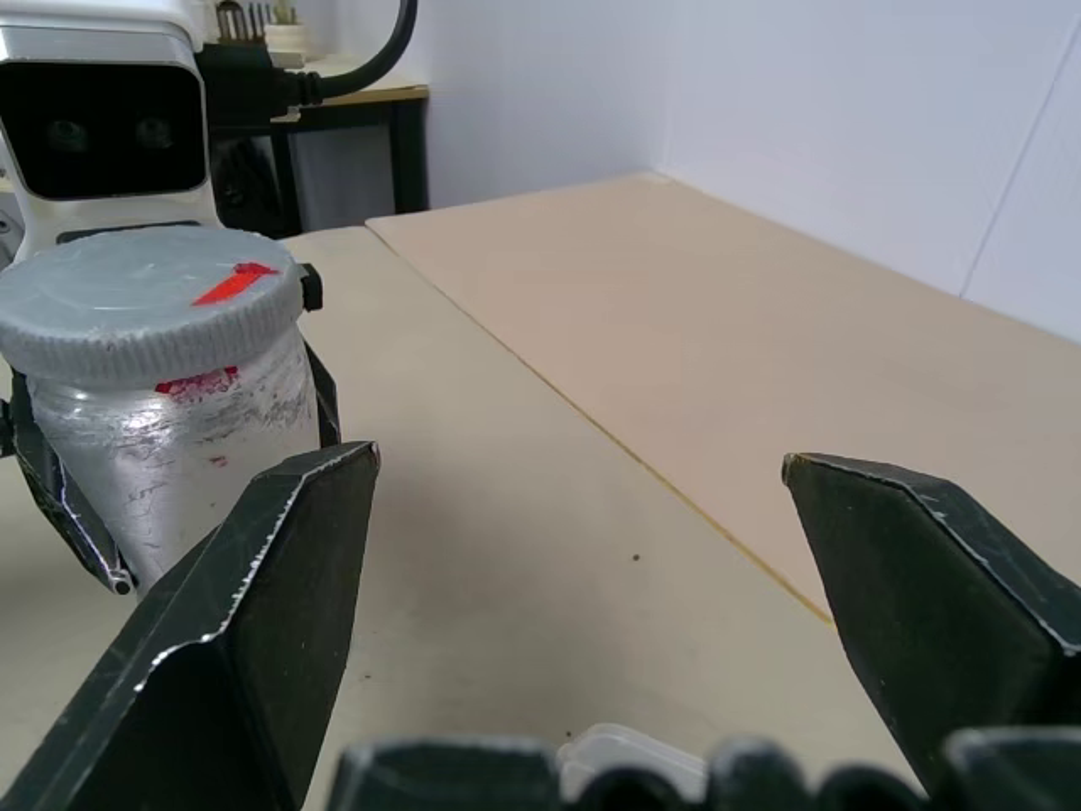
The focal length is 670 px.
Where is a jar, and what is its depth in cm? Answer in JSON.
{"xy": [156, 342], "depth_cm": 10.0}
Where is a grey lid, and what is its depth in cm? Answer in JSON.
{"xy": [119, 308], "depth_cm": 10.5}
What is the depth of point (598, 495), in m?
0.357
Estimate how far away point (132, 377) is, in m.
0.102
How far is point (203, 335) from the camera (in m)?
0.104
